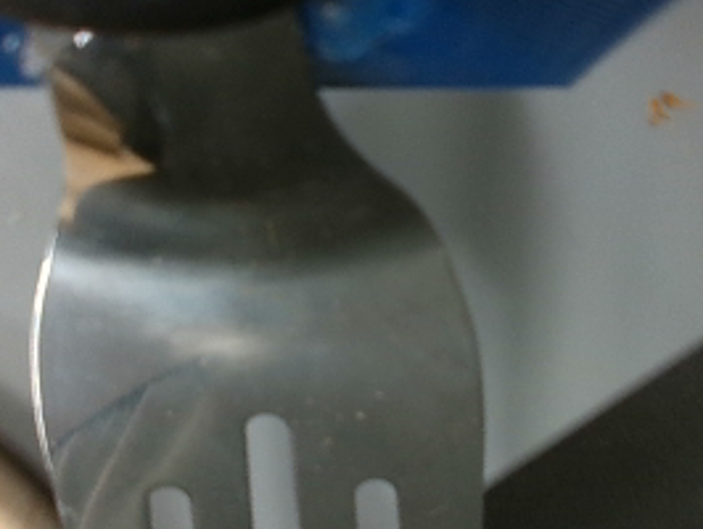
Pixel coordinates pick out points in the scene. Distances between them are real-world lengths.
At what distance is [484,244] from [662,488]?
0.221m

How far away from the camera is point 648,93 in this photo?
4.68 inches

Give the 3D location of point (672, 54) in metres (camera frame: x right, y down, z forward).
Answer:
(0.047, -0.031, 0.117)

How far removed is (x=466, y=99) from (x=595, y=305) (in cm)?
4.2

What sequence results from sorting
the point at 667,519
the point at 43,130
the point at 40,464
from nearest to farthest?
the point at 43,130
the point at 40,464
the point at 667,519

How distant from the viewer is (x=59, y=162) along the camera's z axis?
119mm

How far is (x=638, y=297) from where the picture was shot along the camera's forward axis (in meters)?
0.133

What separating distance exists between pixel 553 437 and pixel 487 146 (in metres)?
0.057

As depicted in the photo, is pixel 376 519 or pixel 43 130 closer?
pixel 43 130

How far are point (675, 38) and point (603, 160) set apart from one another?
0.065 feet

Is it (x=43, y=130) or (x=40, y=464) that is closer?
(x=43, y=130)

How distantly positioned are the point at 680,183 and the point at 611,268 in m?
0.017

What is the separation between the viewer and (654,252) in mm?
129

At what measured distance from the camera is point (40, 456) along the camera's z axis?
0.139 meters

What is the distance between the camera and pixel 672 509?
29.5 cm

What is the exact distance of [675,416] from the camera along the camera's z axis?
32.6 centimetres

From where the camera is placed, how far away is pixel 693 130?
121 millimetres

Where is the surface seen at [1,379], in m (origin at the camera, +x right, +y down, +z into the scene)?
(-0.056, 0.018, 0.132)

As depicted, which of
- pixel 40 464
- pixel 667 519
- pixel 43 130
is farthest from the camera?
pixel 667 519

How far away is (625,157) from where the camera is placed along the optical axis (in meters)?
0.123

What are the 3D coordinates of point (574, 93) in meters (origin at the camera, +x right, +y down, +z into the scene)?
(0.033, -0.025, 0.118)

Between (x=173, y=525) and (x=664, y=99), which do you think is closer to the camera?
(x=664, y=99)
